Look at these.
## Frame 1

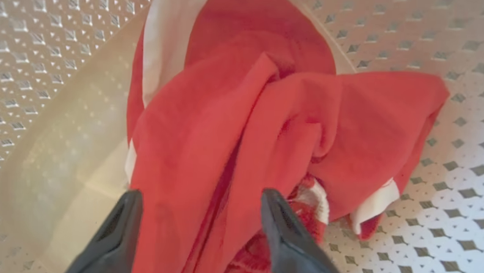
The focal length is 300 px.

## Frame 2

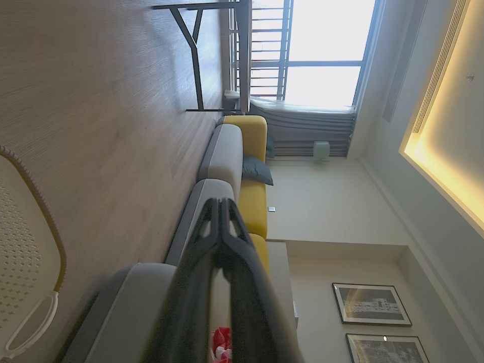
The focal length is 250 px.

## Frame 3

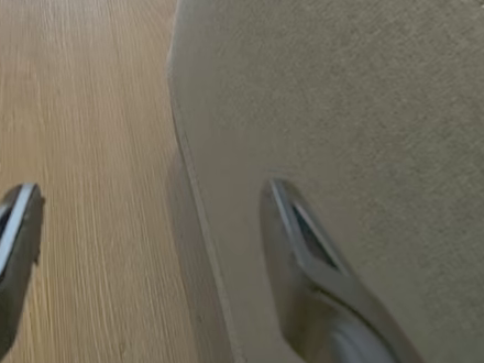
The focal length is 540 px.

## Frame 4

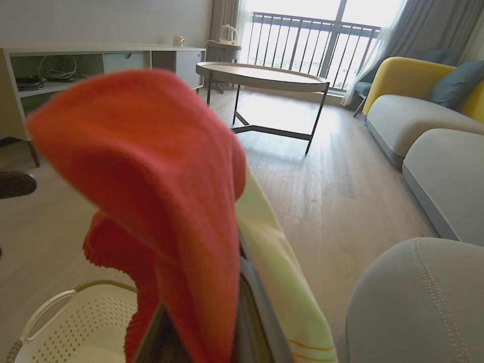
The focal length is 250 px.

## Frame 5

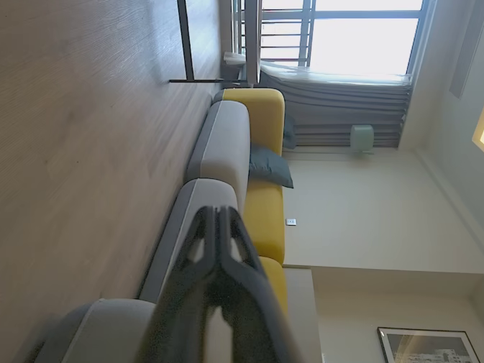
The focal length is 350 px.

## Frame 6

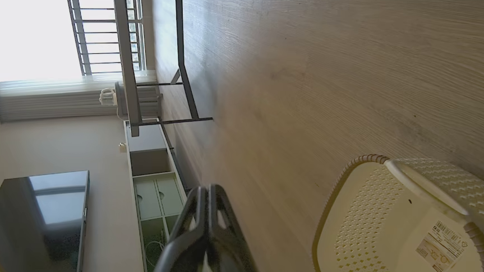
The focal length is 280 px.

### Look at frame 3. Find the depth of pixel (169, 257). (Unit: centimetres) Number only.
45.2

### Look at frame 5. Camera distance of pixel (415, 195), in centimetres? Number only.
329.4

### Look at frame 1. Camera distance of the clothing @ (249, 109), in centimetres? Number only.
14.7

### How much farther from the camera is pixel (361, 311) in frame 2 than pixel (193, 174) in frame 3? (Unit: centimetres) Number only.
199.4

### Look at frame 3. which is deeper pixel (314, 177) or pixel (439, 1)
pixel (314, 177)

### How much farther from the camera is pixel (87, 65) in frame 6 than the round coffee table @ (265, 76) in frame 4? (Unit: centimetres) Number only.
206.1

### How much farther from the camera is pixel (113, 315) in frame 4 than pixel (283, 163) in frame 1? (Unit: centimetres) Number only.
34.9

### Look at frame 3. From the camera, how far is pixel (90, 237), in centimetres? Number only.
44.2

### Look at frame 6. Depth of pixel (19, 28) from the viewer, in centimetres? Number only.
287.6

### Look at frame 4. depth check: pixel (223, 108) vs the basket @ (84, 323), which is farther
pixel (223, 108)

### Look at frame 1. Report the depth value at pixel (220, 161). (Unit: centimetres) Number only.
14.3

